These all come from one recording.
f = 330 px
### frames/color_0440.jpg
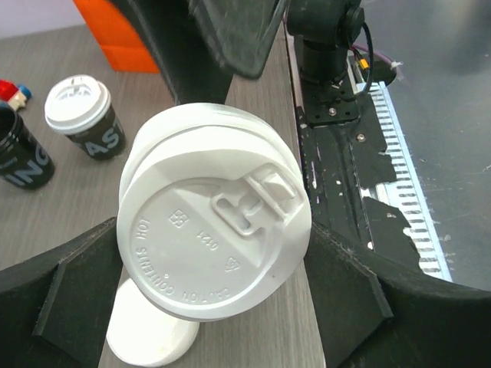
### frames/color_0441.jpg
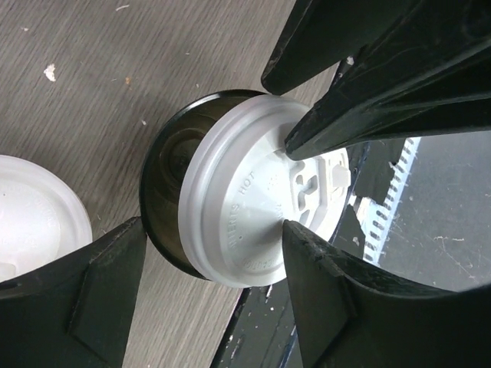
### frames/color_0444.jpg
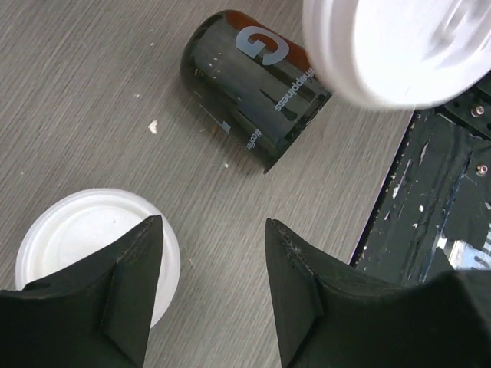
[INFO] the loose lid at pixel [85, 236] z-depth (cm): 19.0
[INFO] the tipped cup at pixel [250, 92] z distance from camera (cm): 19.9
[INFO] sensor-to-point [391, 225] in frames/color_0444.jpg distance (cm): 29.4
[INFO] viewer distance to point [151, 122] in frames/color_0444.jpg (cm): 24.8
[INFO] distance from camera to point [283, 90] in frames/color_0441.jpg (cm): 14.3
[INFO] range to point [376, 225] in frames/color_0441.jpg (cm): 33.6
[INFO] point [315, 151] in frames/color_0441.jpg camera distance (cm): 12.8
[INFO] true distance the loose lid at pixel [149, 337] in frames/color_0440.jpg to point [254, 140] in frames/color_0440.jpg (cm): 27.6
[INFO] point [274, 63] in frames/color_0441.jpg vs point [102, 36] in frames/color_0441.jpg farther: point [102, 36] in frames/color_0441.jpg
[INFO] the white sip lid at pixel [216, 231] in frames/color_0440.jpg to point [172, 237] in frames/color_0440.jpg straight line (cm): 1.7
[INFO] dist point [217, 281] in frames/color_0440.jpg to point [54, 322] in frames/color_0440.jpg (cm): 6.2
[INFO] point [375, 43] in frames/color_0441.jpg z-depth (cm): 9.1
